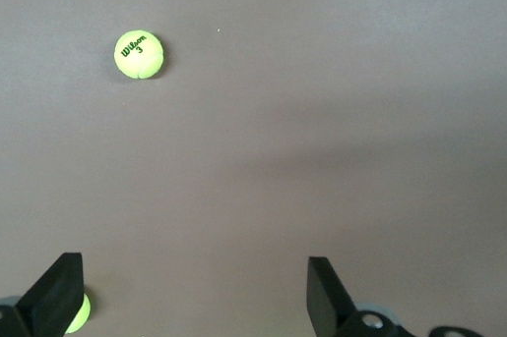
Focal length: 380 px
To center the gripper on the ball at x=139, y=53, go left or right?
To reach the ball at x=139, y=53, the hand has to go left.
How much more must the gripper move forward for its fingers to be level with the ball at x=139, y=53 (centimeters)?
In the gripper's forward direction, the gap from the tips to the ball at x=139, y=53 measures 37.0cm.
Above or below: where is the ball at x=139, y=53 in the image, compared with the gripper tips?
The ball at x=139, y=53 appears above the gripper tips in the image.
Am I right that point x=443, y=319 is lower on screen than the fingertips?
Yes.
